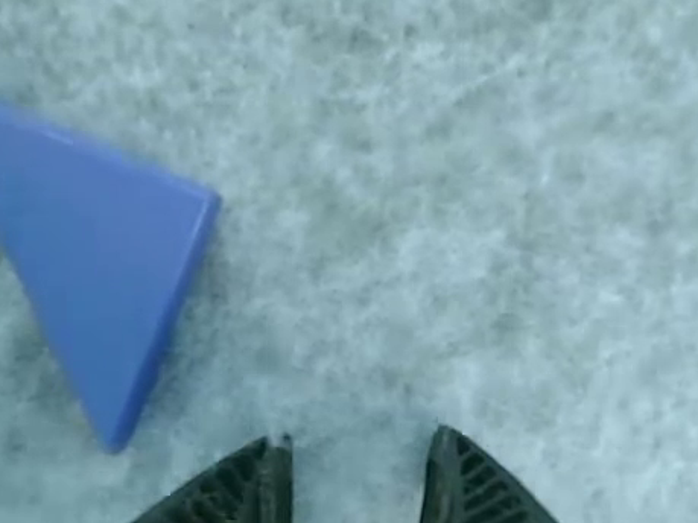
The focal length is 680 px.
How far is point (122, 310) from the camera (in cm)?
10.6
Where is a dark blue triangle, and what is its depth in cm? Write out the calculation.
Pixel: (101, 233)
Edges: (17, 270), (193, 183)
Size in pixels = √((193 − 17)² + (270 − 183)²) = 196 px
Physical size ≈ 3.0 cm
Depth = focal length × physical size / size in pixels = 680 × 3.0 / 196 = 10.4 cm
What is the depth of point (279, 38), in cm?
11.1
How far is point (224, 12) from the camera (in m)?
0.111
